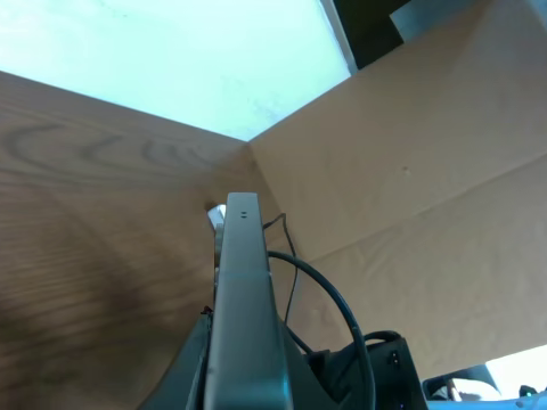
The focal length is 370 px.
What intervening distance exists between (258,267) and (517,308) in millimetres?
1066

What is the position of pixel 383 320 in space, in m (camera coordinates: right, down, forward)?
(0.306, 0.324, 1.055)

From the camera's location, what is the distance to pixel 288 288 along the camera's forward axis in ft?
3.010

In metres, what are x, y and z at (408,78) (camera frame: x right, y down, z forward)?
(0.355, -0.336, 0.998)

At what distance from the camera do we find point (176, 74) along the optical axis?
0.625m

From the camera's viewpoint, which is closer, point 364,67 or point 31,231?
point 31,231

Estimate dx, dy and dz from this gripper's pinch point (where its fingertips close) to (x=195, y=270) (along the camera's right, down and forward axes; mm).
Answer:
(-120, 72, 496)

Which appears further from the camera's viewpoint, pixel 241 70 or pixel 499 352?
pixel 499 352

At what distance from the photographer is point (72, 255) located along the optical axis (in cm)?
39.2

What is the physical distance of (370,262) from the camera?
105.8 centimetres

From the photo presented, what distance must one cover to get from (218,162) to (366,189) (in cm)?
42.7

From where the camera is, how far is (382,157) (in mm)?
1029

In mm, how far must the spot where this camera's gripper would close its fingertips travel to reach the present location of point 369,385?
191

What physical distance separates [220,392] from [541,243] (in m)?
1.076

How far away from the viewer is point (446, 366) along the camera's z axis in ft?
3.292

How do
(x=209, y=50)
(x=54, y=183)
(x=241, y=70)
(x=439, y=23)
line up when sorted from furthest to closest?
(x=439, y=23) → (x=241, y=70) → (x=209, y=50) → (x=54, y=183)

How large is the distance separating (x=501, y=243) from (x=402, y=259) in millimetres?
235

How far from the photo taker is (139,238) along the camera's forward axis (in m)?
0.506

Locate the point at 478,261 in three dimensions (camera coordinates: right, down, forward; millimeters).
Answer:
(517, 143, 968)

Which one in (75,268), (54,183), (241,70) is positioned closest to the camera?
(75,268)

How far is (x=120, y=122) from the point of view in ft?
1.962

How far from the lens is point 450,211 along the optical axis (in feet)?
3.221

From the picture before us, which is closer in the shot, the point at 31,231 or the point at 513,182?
the point at 31,231

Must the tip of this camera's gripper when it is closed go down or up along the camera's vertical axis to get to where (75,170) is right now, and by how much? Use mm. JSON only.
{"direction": "up", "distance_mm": 78}

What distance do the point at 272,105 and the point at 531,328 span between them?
851 mm

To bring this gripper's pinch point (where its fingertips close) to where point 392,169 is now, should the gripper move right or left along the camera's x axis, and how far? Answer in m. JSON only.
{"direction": "right", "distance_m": 0.327}

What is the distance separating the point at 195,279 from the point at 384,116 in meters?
0.709
